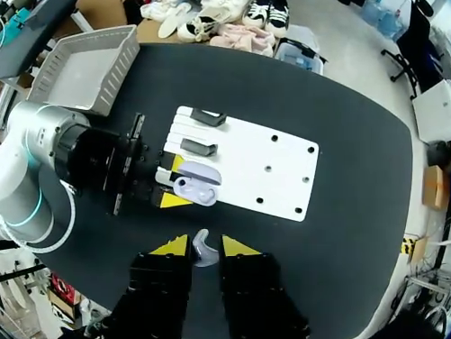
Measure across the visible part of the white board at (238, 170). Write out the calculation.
Physical span: about 15.6 cm
Edges: (229, 203), (251, 124)
Span in the image = sqrt((251 - 229)^2 + (203 - 124)^2) = 82 px
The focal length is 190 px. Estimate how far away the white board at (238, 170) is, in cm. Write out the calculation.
Distance = focal length * physical span / span in the image = 190 * 15.6 / 82 = 36.1 cm
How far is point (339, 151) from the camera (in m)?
0.339
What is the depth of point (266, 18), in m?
0.632
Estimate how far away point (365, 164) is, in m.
0.328
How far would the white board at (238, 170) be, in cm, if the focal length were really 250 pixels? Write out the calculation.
Distance = focal length * physical span / span in the image = 250 * 15.6 / 82 = 47.6 cm
